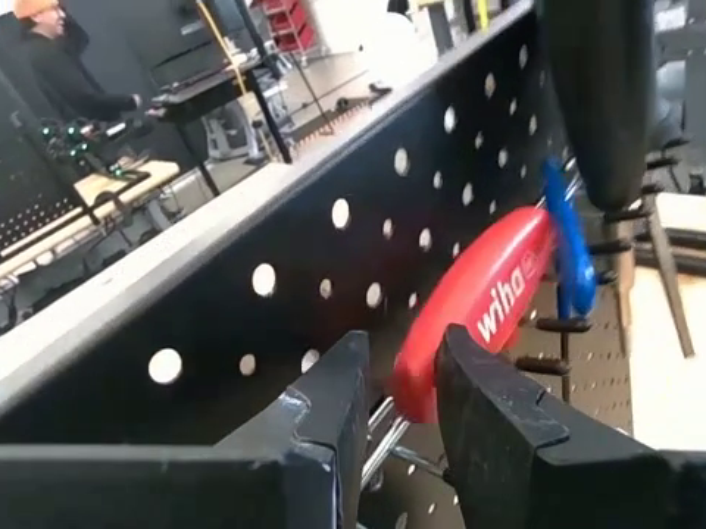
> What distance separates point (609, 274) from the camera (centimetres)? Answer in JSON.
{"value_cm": 18.5}
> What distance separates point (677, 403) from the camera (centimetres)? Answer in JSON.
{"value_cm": 46.8}
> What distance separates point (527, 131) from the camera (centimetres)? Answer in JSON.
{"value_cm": 17.4}
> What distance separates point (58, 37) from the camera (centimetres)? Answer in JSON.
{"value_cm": 237.1}
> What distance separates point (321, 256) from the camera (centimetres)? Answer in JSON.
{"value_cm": 10.7}
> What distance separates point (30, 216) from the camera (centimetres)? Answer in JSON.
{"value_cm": 191.9}
